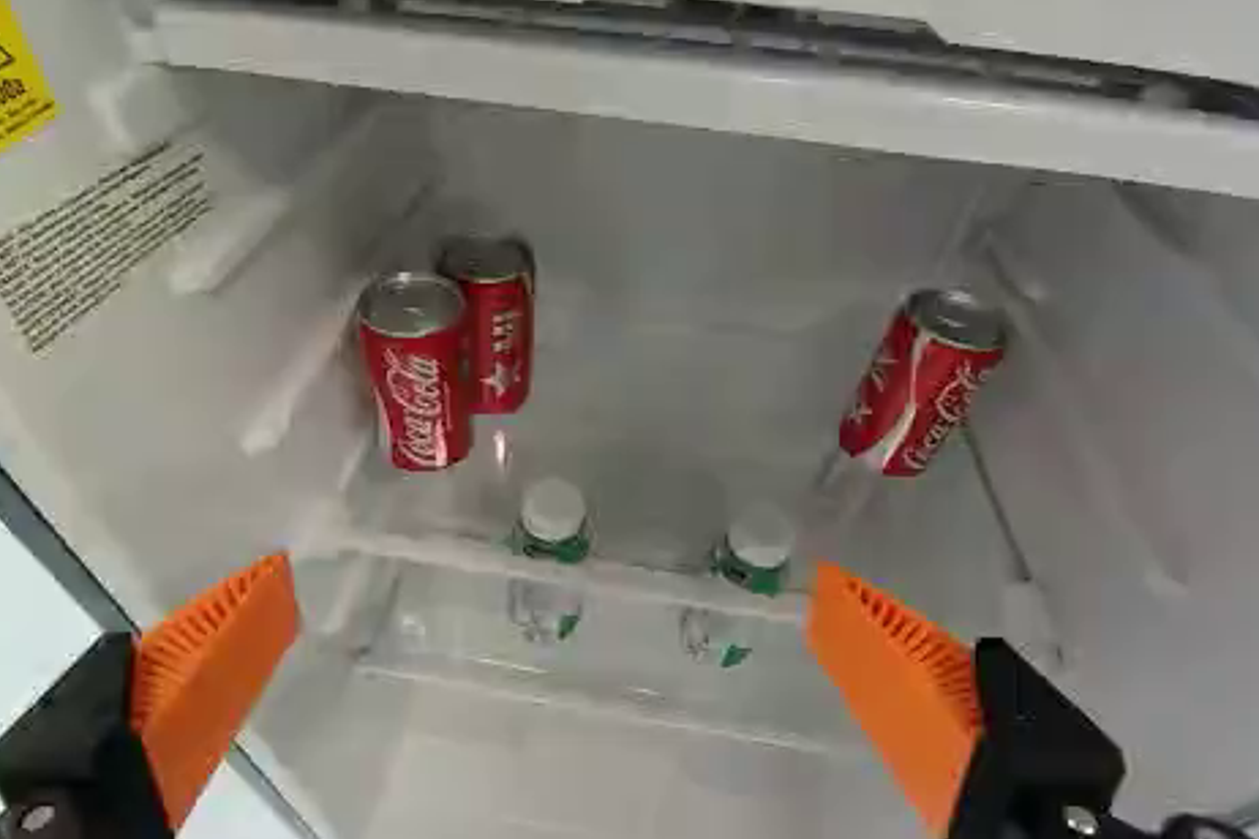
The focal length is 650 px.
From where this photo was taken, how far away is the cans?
343 millimetres or so.
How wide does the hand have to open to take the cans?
It's about 51 millimetres across.
